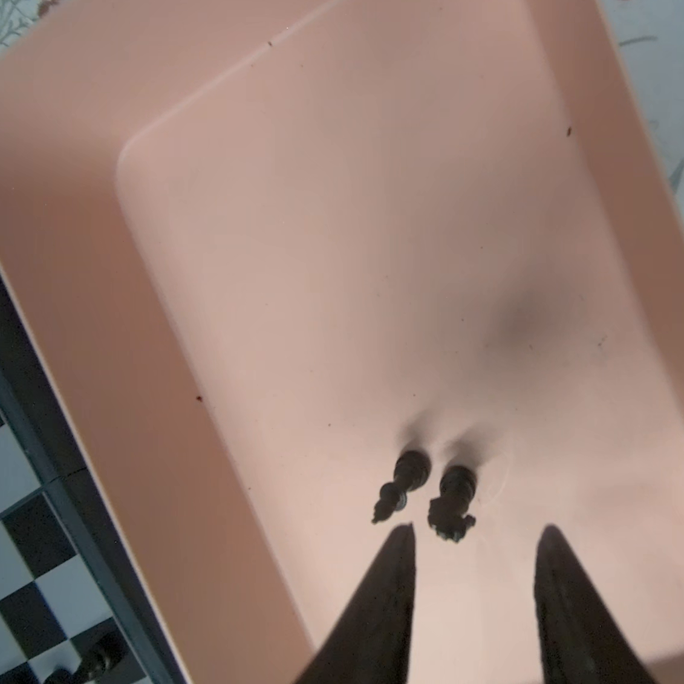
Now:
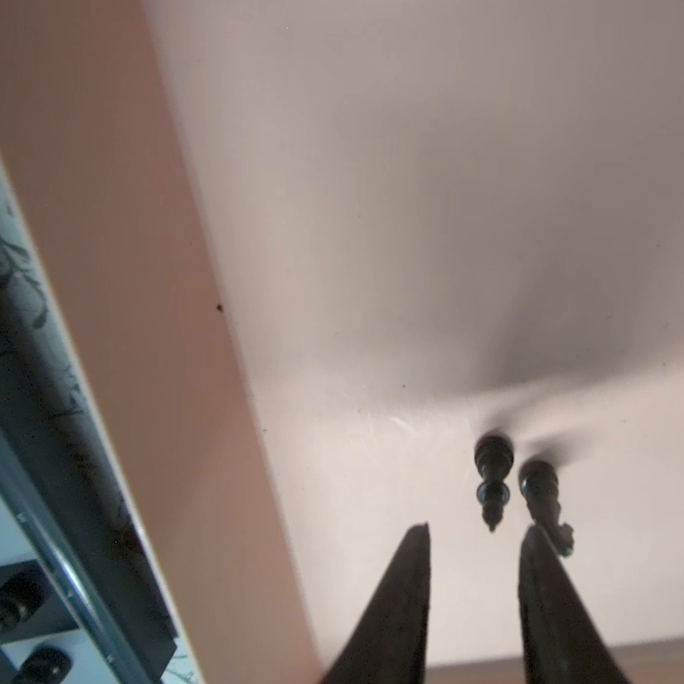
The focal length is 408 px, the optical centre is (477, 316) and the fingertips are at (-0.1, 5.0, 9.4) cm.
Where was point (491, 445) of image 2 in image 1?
[407, 459]
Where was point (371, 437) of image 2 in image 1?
[320, 474]
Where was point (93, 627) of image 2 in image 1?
[154, 676]
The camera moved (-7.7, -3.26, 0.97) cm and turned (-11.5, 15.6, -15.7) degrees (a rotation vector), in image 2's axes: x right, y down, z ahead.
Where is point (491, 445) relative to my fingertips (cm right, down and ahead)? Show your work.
In image 1: (407, 459)
Lens distortion: small
Without the rotation = (407, 459) rotated by (11.5, -15.6, 15.7) degrees = (263, 341)
Disparity in x = 263 - 491 = -228 px
Pixels from centre = 263 - 477 = -214 px
Depth = (focal length · move right - pixels from centre · move ahead) / disparity = (408 · (-7.7) - (-214) · 0.97) / (-228) = (-3141.6 - (-207.58)) / (-228) = -2934.02 / (-228) = 12.9 cm
Right of the camera ≈ 0.4 cm
Down from the camera ≈ 3.8 cm
From the fingertips = (right, down, depth) - fingertips = (0.4, 3.8, 12.9) - (-0.1, 5.0, 9.4) = (0.5, -1.2, 3.5) cm
Between the fingers? no
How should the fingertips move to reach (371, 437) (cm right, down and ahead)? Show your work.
In image 1: (320, 474)
Lens distortion: small
Without the rotation = (320, 474) rotated by (11.5, -15.6, 15.7) degrees = (154, 335)
Disparity in x = 154 - 371 = -217 px
Pixels from centre = 154 - 477 = -323 px
Depth = (focal length · move right - pixels from centre · move ahead) / disparity = (408 · (-7.7) - (-323) · 0.97) / (-217) = (-3141.6 - (-313.31)) / (-217) = -2828.29 / (-217) = 13.0 cm
Right of the camera ≈ -3.4 cm
Down from the camera ≈ 3.6 cm
From the fingertips = (right, down, depth) - fingertips = (-3.4, 3.6, 13.0) - (-0.1, 5.0, 9.4) = (-3.3, -1.4, 3.6) cm
Between the fingers? no
